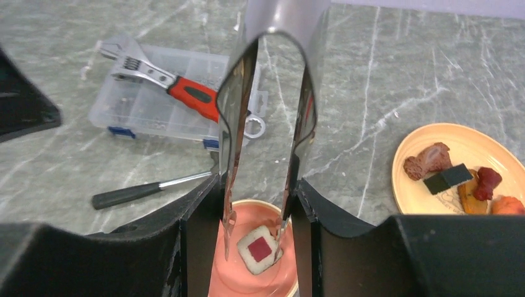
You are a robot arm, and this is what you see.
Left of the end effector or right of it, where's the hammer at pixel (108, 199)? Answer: left
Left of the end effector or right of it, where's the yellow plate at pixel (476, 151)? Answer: right
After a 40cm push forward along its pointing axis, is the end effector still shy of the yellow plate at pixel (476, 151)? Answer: no
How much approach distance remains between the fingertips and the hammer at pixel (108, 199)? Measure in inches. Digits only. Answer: 3.0
